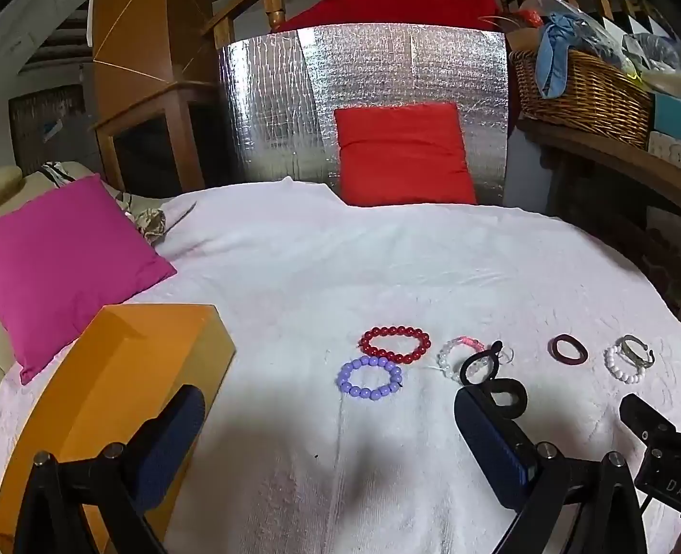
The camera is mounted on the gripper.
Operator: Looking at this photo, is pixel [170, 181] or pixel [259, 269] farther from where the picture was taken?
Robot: Pixel [170, 181].
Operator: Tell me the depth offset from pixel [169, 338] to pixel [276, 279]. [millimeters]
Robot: 130mm.
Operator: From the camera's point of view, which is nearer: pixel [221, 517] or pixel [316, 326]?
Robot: Pixel [221, 517].
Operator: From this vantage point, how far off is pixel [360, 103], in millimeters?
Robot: 872mm.
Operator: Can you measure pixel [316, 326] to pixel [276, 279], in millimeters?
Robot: 134mm.
